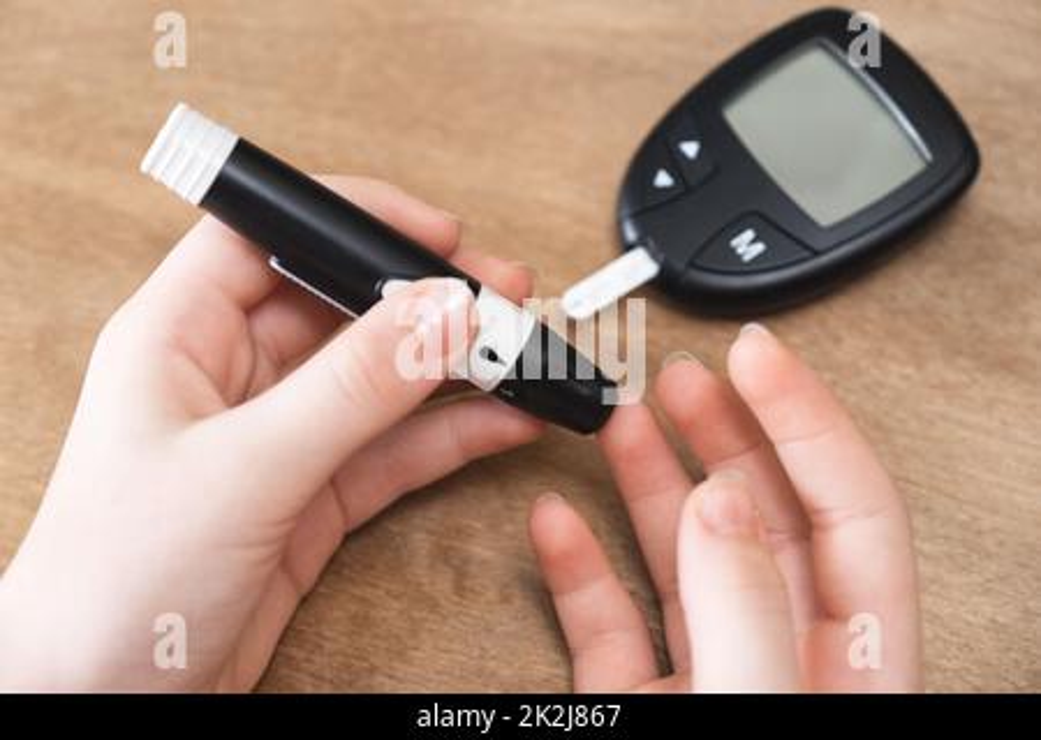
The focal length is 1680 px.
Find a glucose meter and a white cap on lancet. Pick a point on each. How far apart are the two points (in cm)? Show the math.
Glucose meter: at (785, 172), depth ≈ 37.3 cm
White cap on lancet: at (188, 153), depth ≈ 30.9 cm
Difference across the image ≈ 12.0 cm
Depth difference = 37.3 − 30.9 = 6.4 cm
Total distance = √(difference across the image² + depth difference²) = √(12.0² + 6.4²) = 13.6 cm
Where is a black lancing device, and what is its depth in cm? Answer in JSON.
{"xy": [368, 262], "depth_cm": 31.7}
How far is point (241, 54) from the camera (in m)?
0.398
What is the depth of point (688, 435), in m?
0.344
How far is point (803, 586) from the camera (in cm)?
32.9
